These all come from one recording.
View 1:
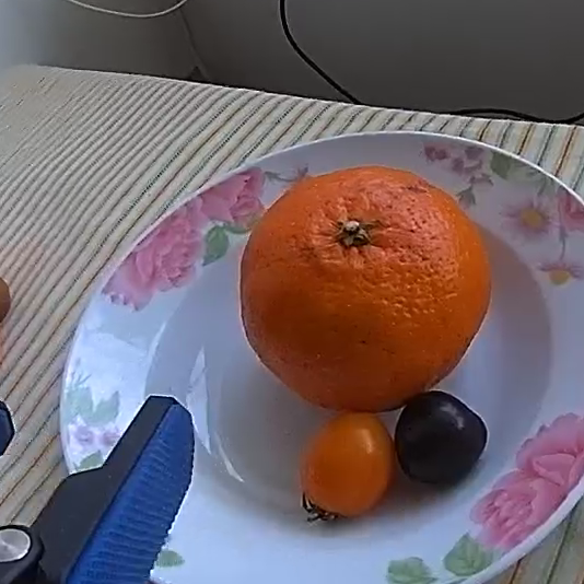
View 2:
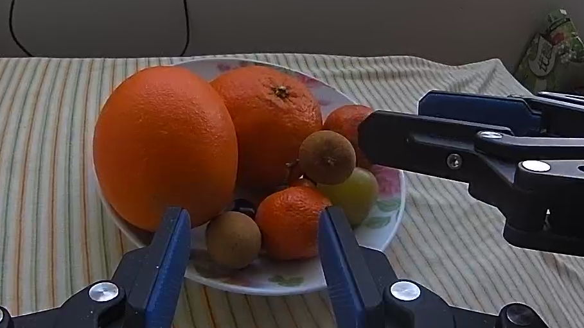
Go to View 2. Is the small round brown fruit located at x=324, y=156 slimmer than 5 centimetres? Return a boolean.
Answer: true
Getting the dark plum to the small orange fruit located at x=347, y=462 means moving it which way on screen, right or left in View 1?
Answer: left
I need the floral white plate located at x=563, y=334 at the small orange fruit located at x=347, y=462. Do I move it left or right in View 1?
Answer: left
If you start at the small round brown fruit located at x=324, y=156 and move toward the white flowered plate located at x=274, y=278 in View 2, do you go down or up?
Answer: down
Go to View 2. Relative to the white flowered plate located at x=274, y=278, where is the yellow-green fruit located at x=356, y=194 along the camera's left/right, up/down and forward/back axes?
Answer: right by 4.3 centimetres; up by 3.2 centimetres; forward by 2.8 centimetres
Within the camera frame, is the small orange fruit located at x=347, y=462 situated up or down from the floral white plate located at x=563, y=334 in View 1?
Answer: down
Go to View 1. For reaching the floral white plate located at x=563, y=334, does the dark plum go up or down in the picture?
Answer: up
